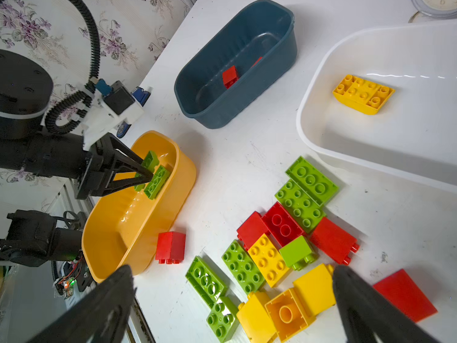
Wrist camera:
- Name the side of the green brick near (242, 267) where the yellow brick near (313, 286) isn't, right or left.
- left
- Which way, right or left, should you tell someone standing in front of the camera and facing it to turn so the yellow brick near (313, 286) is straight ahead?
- left
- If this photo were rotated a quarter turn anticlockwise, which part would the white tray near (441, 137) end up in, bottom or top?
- top
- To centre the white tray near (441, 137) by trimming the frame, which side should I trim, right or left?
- left
